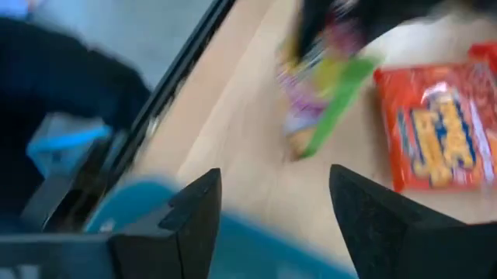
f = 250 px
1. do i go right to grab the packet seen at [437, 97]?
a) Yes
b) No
a
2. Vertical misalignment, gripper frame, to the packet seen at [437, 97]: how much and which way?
up by 0.3 in
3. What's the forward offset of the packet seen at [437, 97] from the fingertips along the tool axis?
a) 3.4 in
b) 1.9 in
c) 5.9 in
c
